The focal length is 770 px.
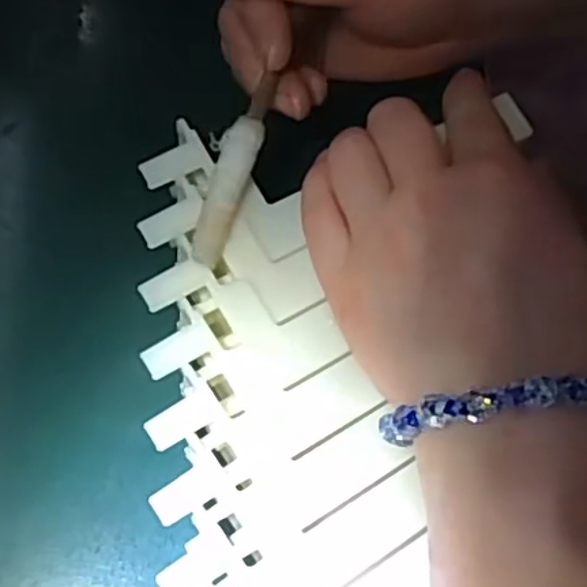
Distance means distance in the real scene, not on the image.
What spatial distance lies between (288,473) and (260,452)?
0.46 inches

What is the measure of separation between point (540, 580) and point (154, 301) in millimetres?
155

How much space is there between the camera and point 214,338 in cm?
27.2

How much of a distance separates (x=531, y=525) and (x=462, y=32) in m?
0.201

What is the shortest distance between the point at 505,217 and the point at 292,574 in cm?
13.1

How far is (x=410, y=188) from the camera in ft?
0.867

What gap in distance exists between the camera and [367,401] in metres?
0.270

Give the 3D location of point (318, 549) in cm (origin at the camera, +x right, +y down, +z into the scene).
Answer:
(0.8, 8.5, 24.9)

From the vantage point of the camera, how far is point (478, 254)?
0.805 feet

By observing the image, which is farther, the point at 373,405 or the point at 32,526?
the point at 32,526

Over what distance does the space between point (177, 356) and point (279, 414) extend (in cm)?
4.1

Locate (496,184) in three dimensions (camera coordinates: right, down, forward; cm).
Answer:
(6.2, -3.2, 25.6)

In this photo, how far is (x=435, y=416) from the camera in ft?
0.727

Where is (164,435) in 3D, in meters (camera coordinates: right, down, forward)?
(-0.045, 0.049, 0.256)

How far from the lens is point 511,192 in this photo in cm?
25.5

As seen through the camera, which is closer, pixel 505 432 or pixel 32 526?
pixel 505 432

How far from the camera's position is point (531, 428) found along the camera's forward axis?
0.700 feet

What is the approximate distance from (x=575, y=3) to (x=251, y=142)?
14.5 centimetres

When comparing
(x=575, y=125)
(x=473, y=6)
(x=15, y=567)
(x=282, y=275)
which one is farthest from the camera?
(x=575, y=125)

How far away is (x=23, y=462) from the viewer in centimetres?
54.9

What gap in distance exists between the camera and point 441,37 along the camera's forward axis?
0.325 meters

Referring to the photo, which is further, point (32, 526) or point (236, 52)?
point (32, 526)

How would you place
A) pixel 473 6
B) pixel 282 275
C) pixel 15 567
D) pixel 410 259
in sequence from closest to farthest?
pixel 410 259 < pixel 282 275 < pixel 473 6 < pixel 15 567
